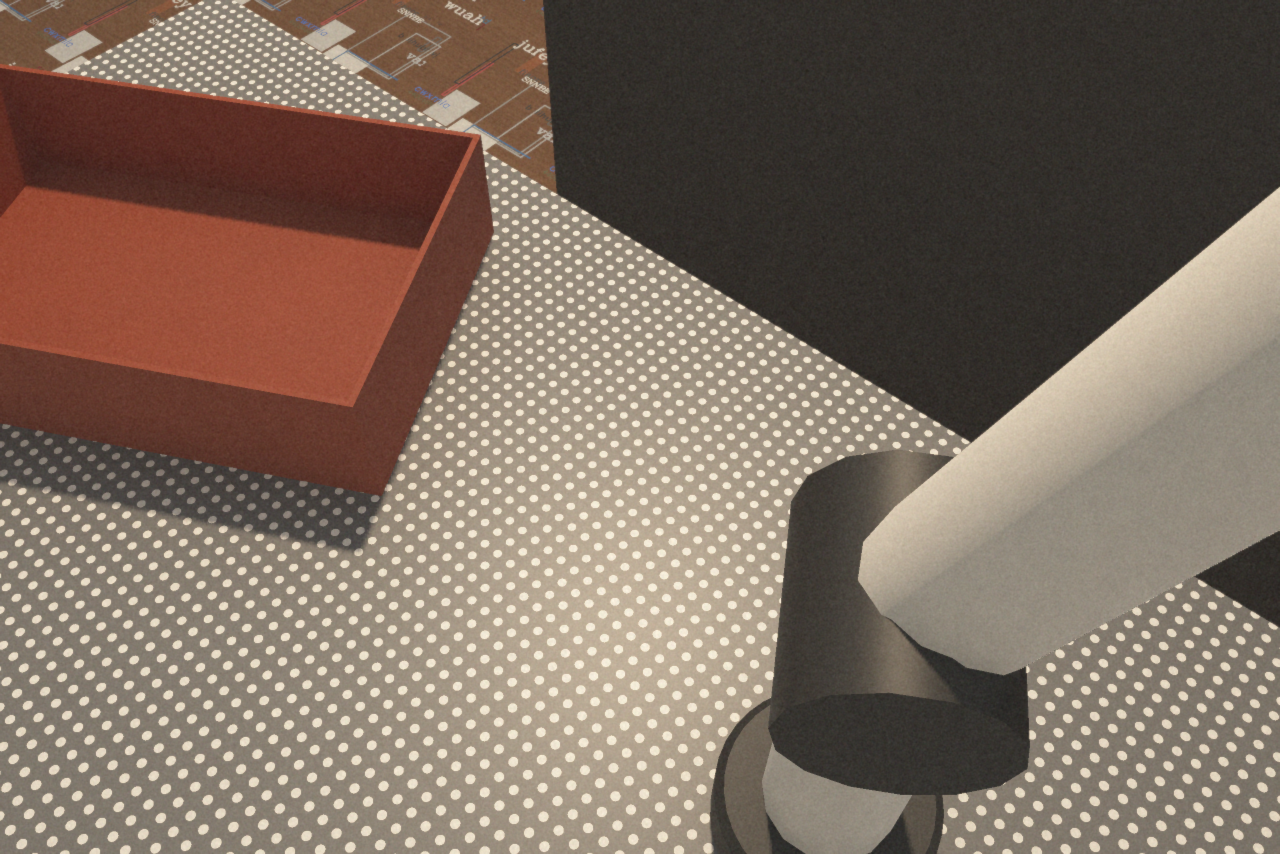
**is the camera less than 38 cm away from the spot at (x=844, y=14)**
Nope

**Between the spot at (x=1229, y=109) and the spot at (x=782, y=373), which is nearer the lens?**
It looks like the spot at (x=782, y=373) is nearer.

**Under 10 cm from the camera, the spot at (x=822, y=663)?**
Nope

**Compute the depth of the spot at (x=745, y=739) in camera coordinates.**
The camera is 47.1 cm from the spot at (x=745, y=739).

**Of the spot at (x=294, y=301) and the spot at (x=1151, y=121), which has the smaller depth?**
Looks like the spot at (x=294, y=301).

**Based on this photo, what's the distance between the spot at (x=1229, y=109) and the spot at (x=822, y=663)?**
roughly 65.2 cm

